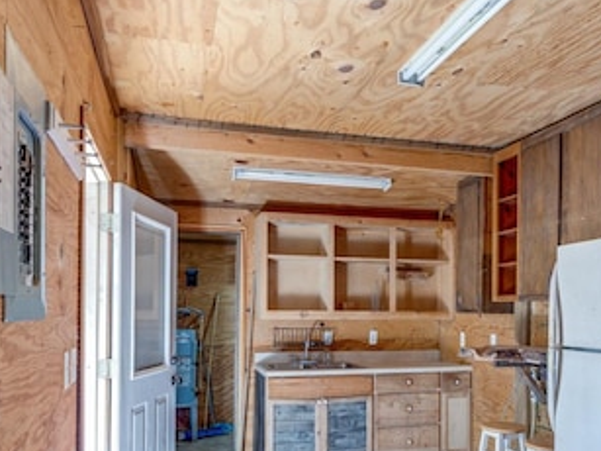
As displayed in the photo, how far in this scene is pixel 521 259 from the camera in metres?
3.55

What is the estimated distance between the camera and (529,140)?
11.7 feet

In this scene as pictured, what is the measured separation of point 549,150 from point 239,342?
2908mm

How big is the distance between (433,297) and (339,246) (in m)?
1.11

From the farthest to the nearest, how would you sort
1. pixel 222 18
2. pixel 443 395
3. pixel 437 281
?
pixel 437 281 > pixel 443 395 > pixel 222 18

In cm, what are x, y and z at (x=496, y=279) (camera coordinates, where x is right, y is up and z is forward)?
(149, -43, 399)

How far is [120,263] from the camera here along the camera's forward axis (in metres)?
3.01

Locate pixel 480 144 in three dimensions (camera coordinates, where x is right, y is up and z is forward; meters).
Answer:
(1.28, 0.55, 3.85)

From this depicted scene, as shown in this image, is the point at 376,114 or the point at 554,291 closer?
the point at 554,291

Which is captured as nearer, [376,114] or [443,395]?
[376,114]

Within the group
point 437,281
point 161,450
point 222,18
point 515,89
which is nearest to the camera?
point 222,18

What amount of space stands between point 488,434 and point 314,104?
2319 mm

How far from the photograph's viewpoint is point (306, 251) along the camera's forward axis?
499 centimetres

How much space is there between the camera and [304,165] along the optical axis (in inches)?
151

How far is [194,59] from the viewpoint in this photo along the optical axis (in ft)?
8.58

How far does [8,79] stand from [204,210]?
3.74m

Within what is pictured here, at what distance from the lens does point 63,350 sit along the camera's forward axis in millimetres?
1715

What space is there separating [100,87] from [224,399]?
426 centimetres

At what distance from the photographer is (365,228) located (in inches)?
200

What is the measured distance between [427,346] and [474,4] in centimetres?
368

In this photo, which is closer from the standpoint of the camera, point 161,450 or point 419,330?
point 161,450

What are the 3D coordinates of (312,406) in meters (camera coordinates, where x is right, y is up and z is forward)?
(0.10, -1.48, 4.15)

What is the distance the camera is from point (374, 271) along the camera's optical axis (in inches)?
204
